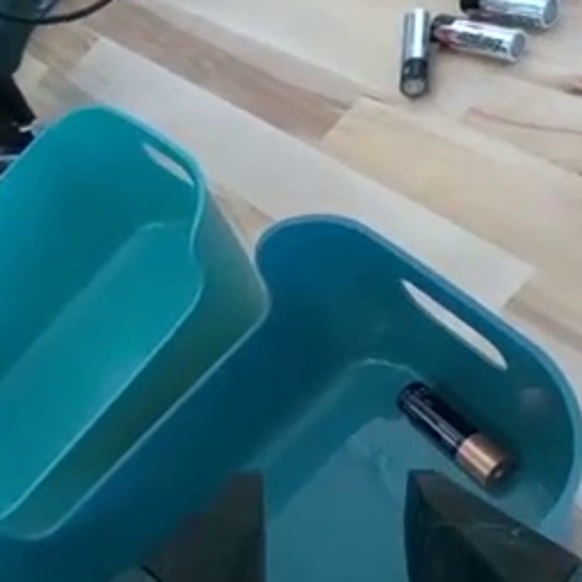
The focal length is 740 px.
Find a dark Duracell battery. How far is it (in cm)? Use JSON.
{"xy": [469, 446], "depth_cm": 26.1}
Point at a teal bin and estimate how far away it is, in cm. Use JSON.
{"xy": [62, 318], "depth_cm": 42.2}
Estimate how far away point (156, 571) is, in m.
0.074
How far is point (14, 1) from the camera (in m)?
0.443
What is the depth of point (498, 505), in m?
0.257
